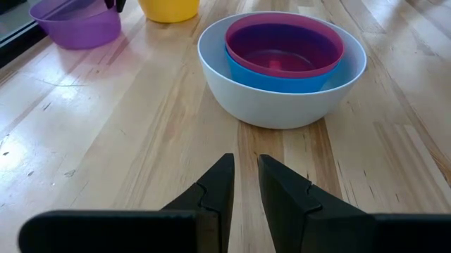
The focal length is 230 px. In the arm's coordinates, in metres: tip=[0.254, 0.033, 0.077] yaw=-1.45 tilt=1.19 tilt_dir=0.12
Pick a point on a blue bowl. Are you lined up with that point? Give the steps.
Blue bowl: at (258, 81)
Going straight down, the gripper lands at: (242, 235)
Error right in the picture: about 0.017 m
Error up in the picture: about 0.108 m
Picture right, in the arm's axes = (cos(yaw), sin(yaw)) = (cos(-1.45), sin(-1.45)) = (0.121, -0.993)
Picture up, in the arm's axes = (-sin(yaw), cos(yaw)) = (0.993, 0.121)
Move = error right * picture right + error up * picture up = 0.017 * (0.121, -0.993) + 0.108 * (0.993, 0.121) = (0.109, -0.004) m
Goal = tip + move = (0.254, 0.033) + (0.109, -0.004) = (0.363, 0.029) m
Distance to move = sqrt(0.109^2 + (-0.004)^2) = 0.109 m
Lined up (within 0.02 m)? 0.109 >= 0.02, so no
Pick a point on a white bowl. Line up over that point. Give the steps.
White bowl: at (266, 109)
Going straight down, the gripper lands at: (242, 235)
Error right in the picture: about 0.022 m
Error up in the picture: about 0.085 m
Picture right, in the arm's axes = (cos(yaw), sin(yaw)) = (cos(-1.45), sin(-1.45)) = (0.121, -0.993)
Picture up, in the arm's axes = (-sin(yaw), cos(yaw)) = (0.993, 0.121)
Move = error right * picture right + error up * picture up = 0.022 * (0.121, -0.993) + 0.085 * (0.993, 0.121) = (0.087, -0.012) m
Goal = tip + move = (0.254, 0.033) + (0.087, -0.012) = (0.341, 0.021) m
Distance to move = sqrt(0.087^2 + (-0.012)^2) = 0.088 m
Lined up already (within 0.02 m)? 0.088 >= 0.02, so no
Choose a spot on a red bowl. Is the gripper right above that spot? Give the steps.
Red bowl: at (280, 44)
Going straight down, the gripper lands at: (242, 235)
Error right in the picture: about 0.055 m
Error up in the picture: about 0.213 m
Picture right, in the arm's axes = (cos(yaw), sin(yaw)) = (cos(-1.45), sin(-1.45)) = (0.121, -0.993)
Picture up, in the arm's axes = (-sin(yaw), cos(yaw)) = (0.993, 0.121)
Move = error right * picture right + error up * picture up = 0.055 * (0.121, -0.993) + 0.213 * (0.993, 0.121) = (0.218, -0.029) m
Goal = tip + move = (0.254, 0.033) + (0.218, -0.029) = (0.472, 0.004) m
Distance to move = sqrt(0.218^2 + (-0.029)^2) = 0.220 m
Lined up (within 0.02 m)? 0.220 >= 0.02, so no
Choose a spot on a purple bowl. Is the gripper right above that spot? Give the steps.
Purple bowl: at (79, 22)
Going straight down, the gripper lands at: (242, 235)
Error right in the picture: about -0.210 m
Error up in the picture: about 0.251 m
Picture right, in the arm's axes = (cos(yaw), sin(yaw)) = (cos(-1.45), sin(-1.45)) = (0.121, -0.993)
Picture up, in the arm's axes = (-sin(yaw), cos(yaw)) = (0.993, 0.121)
Move = error right * picture right + error up * picture up = -0.210 * (0.121, -0.993) + 0.251 * (0.993, 0.121) = (0.224, 0.239) m
Goal = tip + move = (0.254, 0.033) + (0.224, 0.239) = (0.478, 0.272) m
Distance to move = sqrt(0.224^2 + 0.239^2) = 0.328 m
Lined up (within 0.02 m)? 0.328 >= 0.02, so no
